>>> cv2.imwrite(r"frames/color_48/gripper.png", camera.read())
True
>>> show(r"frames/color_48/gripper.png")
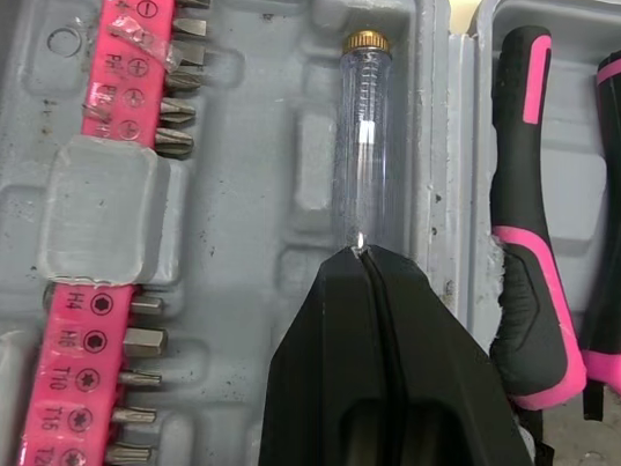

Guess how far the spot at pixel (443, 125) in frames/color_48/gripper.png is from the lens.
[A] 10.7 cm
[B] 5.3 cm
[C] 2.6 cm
[A]
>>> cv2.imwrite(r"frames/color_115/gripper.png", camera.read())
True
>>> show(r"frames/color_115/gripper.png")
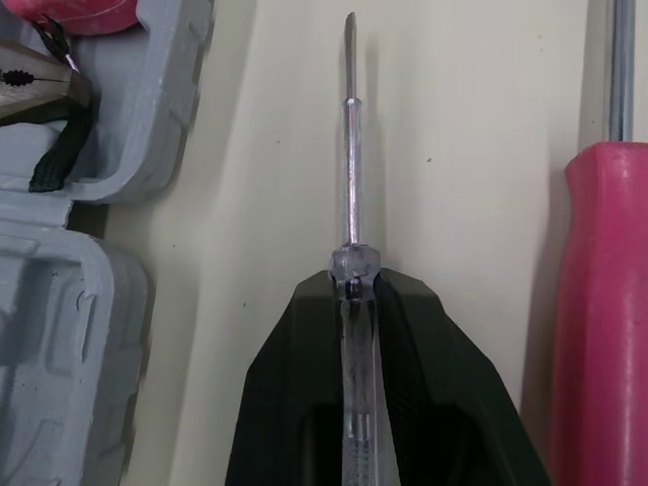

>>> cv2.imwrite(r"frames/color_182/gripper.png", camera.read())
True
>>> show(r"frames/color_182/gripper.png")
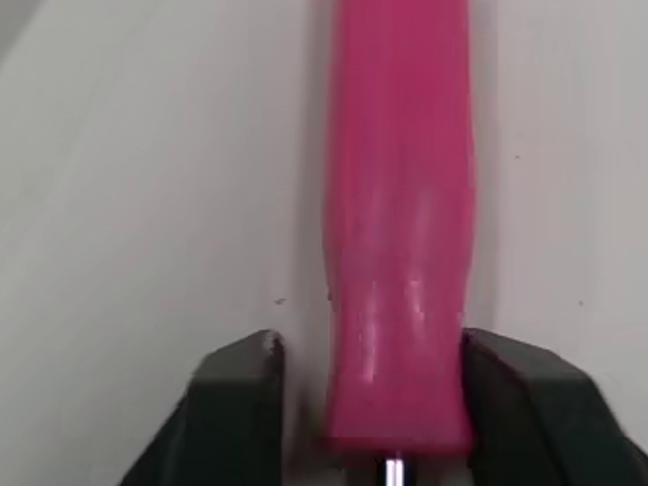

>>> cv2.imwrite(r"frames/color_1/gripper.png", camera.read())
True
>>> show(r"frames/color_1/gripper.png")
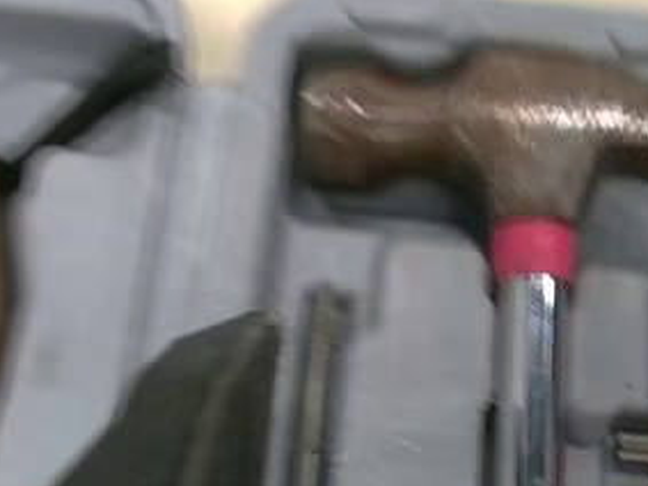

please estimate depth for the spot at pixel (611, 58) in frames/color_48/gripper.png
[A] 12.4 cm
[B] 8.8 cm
[A]
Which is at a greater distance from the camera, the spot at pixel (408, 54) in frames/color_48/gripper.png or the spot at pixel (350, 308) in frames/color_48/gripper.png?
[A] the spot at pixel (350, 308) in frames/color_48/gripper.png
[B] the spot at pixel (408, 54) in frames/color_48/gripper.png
[B]
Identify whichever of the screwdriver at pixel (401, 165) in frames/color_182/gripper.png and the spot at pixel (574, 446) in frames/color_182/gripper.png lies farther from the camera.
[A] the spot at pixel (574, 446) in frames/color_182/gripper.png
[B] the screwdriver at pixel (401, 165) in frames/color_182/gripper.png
[B]
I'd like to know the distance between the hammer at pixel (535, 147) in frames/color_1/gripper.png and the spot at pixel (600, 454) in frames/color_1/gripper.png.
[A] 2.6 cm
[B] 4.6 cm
[B]
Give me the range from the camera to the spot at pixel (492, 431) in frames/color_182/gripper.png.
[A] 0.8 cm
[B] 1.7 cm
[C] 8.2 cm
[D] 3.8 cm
[C]
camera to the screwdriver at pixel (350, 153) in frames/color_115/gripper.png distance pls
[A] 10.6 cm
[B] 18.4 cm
[A]
